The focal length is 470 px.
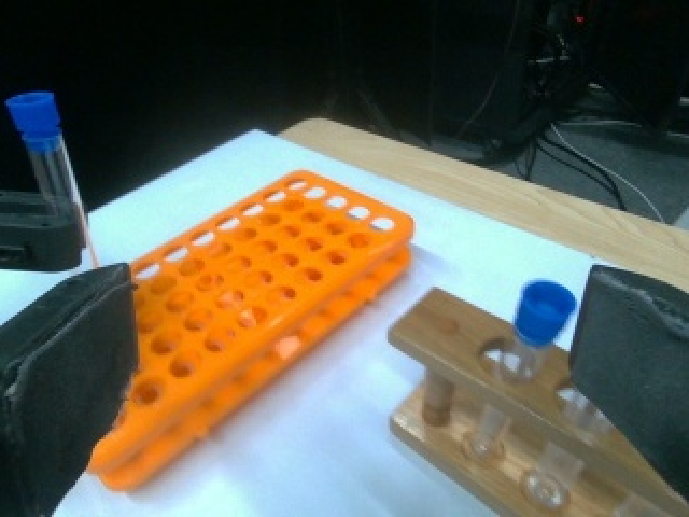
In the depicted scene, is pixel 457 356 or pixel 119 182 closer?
pixel 457 356

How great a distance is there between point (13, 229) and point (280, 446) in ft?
0.56

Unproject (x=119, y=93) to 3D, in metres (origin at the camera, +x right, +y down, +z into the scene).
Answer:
(-0.531, -0.389, 1.058)

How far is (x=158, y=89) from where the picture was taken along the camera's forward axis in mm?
1141

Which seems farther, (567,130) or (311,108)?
(567,130)

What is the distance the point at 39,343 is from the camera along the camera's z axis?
0.192ft

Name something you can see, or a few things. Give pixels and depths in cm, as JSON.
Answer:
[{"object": "wooden rack", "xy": [453, 345], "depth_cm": 19.3}, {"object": "blue-capped tube", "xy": [537, 324], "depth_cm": 15.4}]

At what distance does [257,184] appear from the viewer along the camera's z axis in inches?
18.56

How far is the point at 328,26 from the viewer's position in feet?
4.75

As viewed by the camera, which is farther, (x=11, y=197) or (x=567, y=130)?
(x=567, y=130)

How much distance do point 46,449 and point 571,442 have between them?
0.522ft

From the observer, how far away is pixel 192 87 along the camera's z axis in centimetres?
122.2

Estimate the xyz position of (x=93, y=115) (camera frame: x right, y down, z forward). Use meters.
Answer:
(-0.574, -0.328, 1.022)

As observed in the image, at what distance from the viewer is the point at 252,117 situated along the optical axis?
142.9 centimetres

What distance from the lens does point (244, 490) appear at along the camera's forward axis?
0.24 m

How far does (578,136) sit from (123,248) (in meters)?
1.79

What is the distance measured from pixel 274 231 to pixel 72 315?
26.1cm

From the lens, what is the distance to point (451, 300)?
21.2 cm
